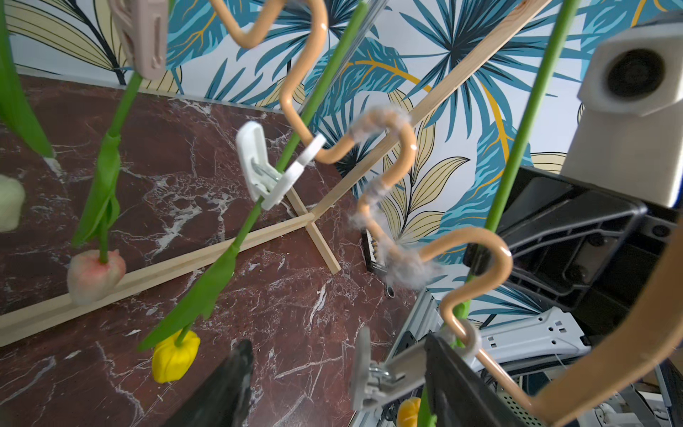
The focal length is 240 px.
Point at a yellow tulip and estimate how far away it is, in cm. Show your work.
Pixel: (174, 358)
Opposite edges: (156, 381), (189, 330)
Size in the image = sqrt((189 - 156)^2 + (381 - 330)^2) = 61 px
Real size: about 5.4 cm
Distance from the camera = focal length * real size / size in the image = 240 * 5.4 / 61 = 21.2 cm
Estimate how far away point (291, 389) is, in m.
0.379
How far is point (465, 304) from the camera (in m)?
0.121
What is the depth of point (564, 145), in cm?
55.2
